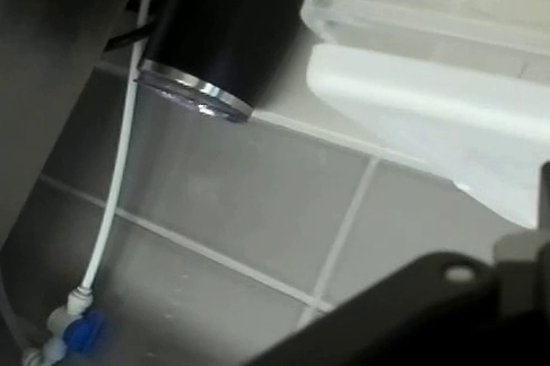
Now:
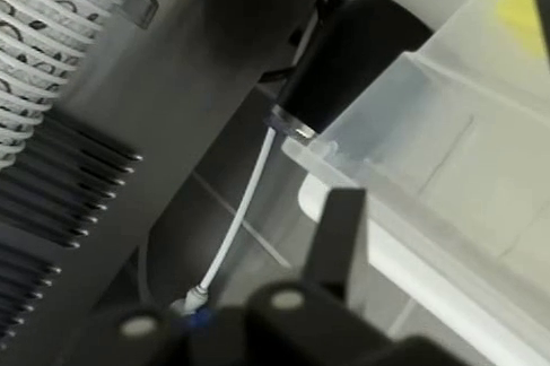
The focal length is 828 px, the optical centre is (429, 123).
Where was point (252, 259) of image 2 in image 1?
[136, 244]
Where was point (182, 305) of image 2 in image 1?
[65, 313]
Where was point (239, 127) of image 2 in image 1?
[81, 110]
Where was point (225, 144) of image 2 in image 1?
[67, 132]
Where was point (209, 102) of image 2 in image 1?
[51, 80]
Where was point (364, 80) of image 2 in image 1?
[241, 18]
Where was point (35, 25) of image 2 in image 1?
out of view
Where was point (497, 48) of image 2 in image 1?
out of view
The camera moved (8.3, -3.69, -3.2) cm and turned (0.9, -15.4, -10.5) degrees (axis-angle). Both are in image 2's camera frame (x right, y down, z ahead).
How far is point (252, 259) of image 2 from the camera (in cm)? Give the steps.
Match in image 1: (136, 244)
Lens distortion: small
With the camera's turn undone = (136, 244) rotated by (-0.9, 15.4, 10.5) degrees = (351, 217)
Shift in x = 351 - 252 = 99 px
Pixels from centre = 351 - 429 = -78 px
Depth = (focal length * move right - pixels from centre * move ahead) / shift = (828 * 8.3 - (-78) * (-3.2)) / 99 = (6872.4 - 249.6) / 99 = 6622.8 / 99 = 66.9 cm
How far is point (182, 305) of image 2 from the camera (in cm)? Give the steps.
Match in image 1: (65, 313)
Lens distortion: small
With the camera's turn undone = (65, 313) rotated by (-0.9, 15.4, 10.5) degrees = (279, 266)
Shift in x = 279 - 182 = 97 px
Pixels from centre = 279 - 429 = -150 px
Depth = (focal length * move right - pixels from centre * move ahead) / shift = (828 * 8.3 - (-150) * (-3.2)) / 97 = (6872.4 - 480) / 97 = 6392.4 / 97 = 65.9 cm
